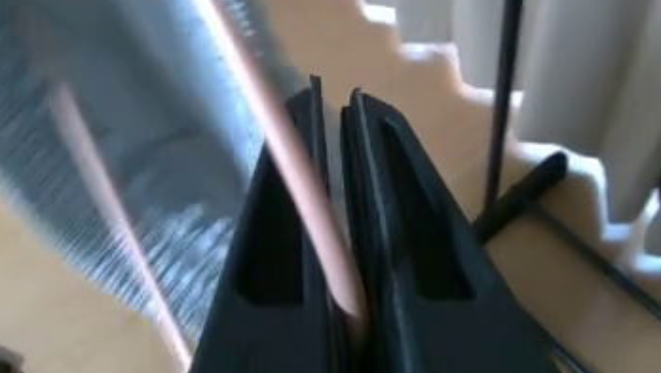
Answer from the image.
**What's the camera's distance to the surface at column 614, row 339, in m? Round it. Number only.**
1.1

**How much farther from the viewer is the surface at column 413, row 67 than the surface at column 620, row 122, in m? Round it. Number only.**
0.4

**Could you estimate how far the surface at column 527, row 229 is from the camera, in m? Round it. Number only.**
1.2

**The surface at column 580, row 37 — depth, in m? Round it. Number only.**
0.9

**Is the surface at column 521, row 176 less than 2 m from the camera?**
Yes

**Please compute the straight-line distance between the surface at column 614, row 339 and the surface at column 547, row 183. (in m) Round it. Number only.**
0.3

